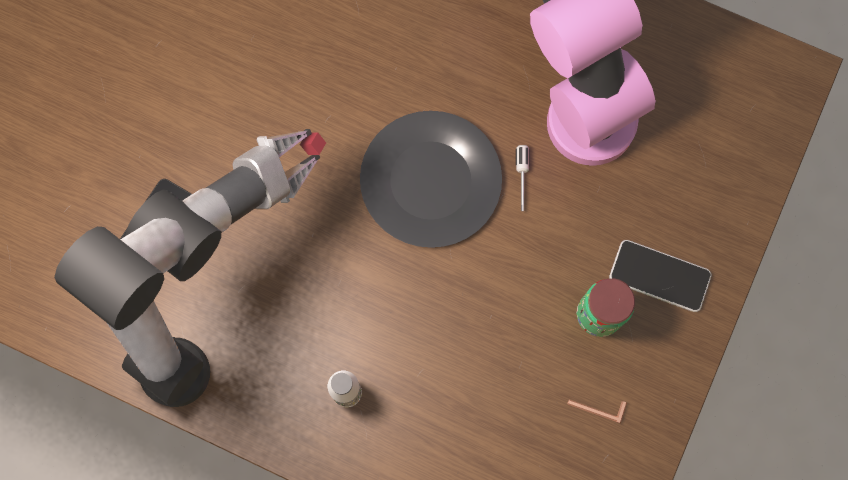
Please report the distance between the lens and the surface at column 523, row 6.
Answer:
1.87 m
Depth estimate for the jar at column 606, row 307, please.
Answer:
1.64 m
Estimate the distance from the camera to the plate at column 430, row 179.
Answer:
1.80 m
